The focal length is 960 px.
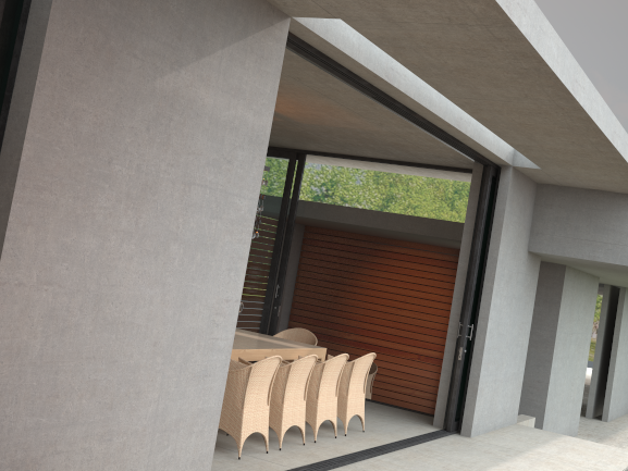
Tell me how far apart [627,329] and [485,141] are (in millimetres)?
13713

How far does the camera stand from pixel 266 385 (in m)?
8.34

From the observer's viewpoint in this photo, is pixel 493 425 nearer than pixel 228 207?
No

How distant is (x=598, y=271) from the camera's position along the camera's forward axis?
15.7 metres

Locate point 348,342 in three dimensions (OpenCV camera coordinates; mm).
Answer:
(611, 1871, 17200)

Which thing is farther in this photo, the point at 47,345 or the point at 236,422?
the point at 236,422

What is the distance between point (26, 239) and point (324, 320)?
1328 cm

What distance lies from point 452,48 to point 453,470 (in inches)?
182

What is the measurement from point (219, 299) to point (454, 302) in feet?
20.8

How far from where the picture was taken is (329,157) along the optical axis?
14115 millimetres

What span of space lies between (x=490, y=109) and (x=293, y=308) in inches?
391

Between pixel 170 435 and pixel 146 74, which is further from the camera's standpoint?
pixel 170 435

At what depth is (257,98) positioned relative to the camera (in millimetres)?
5983

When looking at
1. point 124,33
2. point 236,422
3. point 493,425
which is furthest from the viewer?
point 493,425

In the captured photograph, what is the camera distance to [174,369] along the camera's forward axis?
5.59 meters

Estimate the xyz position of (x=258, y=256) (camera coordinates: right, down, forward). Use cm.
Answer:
(-80, 29, 1392)

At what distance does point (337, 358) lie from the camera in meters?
9.49

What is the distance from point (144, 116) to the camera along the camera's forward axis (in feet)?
16.3

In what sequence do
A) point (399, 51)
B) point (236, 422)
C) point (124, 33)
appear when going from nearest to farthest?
point (124, 33) < point (399, 51) < point (236, 422)

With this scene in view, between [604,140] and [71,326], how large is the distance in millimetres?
5848

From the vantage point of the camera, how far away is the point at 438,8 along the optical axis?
17.9ft

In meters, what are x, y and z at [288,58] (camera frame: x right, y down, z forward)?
(-0.20, -1.41, 7.54)

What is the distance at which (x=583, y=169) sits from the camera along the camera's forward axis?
10933mm
